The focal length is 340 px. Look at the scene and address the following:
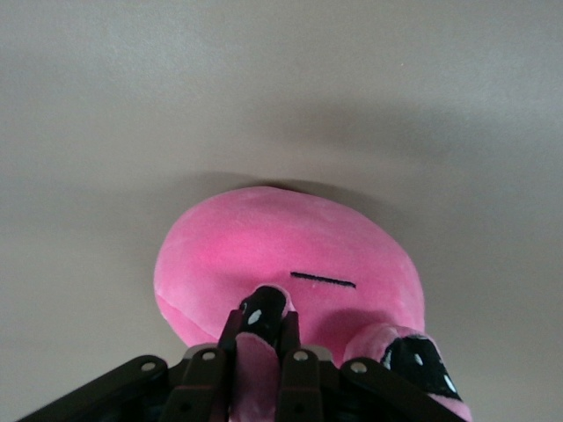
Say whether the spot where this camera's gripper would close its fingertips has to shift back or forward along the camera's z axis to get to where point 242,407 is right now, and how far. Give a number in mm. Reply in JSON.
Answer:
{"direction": "back", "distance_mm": 55}

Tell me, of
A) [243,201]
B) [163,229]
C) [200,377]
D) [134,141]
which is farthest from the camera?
[163,229]

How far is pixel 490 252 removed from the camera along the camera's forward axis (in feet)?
1.031

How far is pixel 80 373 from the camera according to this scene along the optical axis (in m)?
0.355

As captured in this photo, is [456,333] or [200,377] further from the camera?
[456,333]

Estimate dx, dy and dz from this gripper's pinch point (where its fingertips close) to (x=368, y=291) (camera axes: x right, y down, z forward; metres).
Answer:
(0.057, -0.020, 0.024)

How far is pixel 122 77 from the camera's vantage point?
251mm

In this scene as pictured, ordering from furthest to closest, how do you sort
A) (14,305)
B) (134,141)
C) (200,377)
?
(14,305), (134,141), (200,377)

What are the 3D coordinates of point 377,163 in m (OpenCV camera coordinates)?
(0.077, -0.042, 0.281)

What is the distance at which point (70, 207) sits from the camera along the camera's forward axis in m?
0.288

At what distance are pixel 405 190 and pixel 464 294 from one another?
129 millimetres

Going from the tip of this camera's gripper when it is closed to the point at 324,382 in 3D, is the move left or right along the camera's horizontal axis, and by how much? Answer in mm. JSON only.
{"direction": "right", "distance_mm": 23}

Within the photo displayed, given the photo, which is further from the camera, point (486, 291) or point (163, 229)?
point (486, 291)

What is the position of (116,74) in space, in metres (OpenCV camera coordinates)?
(-0.124, -0.104, 0.251)

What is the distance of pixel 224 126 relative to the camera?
0.267 m

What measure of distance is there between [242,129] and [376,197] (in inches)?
4.95

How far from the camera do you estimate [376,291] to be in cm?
18.9

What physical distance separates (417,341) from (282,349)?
0.233 feet

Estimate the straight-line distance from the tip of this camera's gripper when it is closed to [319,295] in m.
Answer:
0.041

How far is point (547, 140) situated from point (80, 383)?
19.83 inches

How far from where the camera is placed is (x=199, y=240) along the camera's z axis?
20.4cm

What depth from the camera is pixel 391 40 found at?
24.7 cm

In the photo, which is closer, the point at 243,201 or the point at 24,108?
the point at 243,201

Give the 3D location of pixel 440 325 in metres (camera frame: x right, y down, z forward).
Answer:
(0.158, 0.113, 0.343)

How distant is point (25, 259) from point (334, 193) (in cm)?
28.3

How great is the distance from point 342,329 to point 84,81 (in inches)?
9.89

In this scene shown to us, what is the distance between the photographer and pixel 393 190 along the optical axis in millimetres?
290
